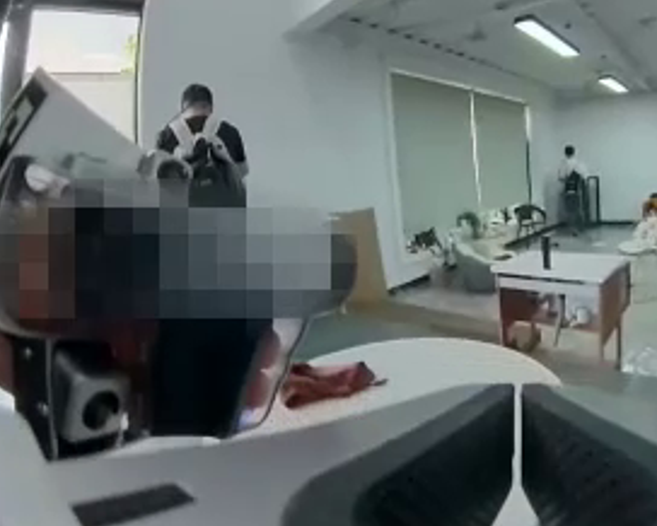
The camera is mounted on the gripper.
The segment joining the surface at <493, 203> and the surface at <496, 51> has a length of 2.36m.
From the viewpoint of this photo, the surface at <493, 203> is 5.22m away.
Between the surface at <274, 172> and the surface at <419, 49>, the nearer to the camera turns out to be the surface at <274, 172>.
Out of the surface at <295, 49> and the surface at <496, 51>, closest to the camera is the surface at <295, 49>.
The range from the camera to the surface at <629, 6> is 2.07m.
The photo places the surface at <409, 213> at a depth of 4.34m.
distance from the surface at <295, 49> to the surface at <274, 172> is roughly 1.15m
